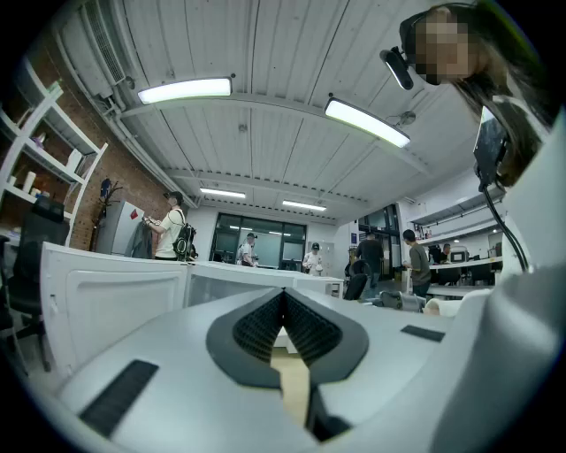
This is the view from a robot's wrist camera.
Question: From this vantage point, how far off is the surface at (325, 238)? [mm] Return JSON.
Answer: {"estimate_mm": 4126}

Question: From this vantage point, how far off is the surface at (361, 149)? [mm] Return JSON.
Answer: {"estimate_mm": 1804}

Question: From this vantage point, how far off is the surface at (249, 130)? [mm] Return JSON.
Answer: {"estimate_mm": 1695}

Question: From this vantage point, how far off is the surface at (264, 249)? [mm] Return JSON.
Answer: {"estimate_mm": 3780}

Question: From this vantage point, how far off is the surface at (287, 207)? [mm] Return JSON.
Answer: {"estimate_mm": 4007}

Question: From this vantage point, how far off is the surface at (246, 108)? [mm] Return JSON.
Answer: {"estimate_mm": 1354}

